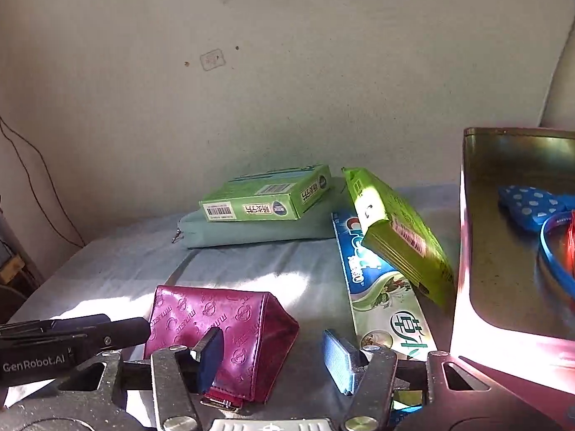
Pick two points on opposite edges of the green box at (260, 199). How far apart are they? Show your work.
Real span ~ 12.5 cm
Opposite edges: (202, 209), (328, 188)
Span in pixels = sqrt((328 - 202)**2 + (209 - 188)**2) = 128 px
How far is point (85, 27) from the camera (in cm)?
32.6
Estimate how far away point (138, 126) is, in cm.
42.1
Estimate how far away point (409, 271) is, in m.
0.16
